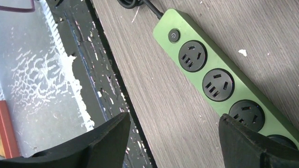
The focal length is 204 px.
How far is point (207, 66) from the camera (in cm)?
22.7
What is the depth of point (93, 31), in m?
0.367
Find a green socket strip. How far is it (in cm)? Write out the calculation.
Pixel: (215, 81)
Opposite edges: (214, 110), (248, 78)
Apparent size = sqrt((248 - 214)^2 + (110 - 78)^2) = 47 px
Real size: about 5.1 cm
Depth = focal length * real size / apparent size = 204 * 5.1 / 47 = 22.1 cm
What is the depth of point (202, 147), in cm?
27.3
